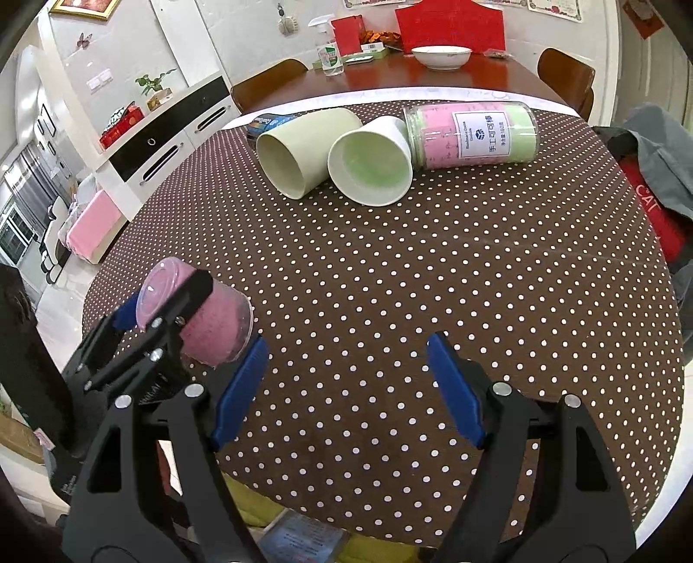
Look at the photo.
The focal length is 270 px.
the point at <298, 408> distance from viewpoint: 0.15 m
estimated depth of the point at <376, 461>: 0.12 m
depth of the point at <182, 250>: 0.29 m
